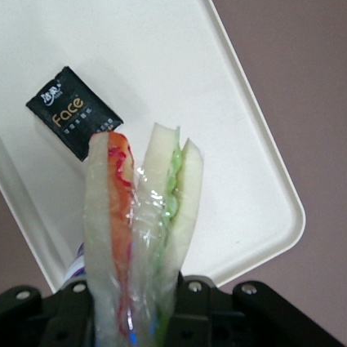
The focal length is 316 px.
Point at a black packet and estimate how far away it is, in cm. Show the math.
Location: (74, 113)
Edges: (54, 133), (94, 93)
Size in pixels = √((94 - 54)² + (133 - 93)²) = 57 px
Actual size ≈ 5.2 cm
Depth = focal length · actual size / size in pixels = 316 · 5.2 / 57 = 28.8 cm
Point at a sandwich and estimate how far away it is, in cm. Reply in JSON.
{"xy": [143, 225], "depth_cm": 12.2}
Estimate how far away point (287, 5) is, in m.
0.34
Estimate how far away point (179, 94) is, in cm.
32.9
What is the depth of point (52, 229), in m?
0.31
